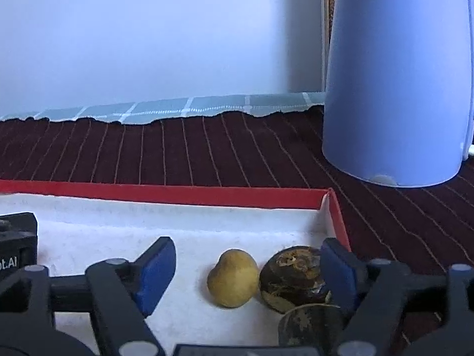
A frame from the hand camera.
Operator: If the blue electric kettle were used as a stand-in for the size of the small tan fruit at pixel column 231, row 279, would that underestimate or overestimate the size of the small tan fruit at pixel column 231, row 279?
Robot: overestimate
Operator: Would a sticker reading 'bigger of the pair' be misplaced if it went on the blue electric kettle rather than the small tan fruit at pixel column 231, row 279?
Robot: no
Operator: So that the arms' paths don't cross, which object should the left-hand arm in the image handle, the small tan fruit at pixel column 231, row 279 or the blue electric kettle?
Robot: the small tan fruit
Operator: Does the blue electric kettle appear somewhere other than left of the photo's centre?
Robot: yes
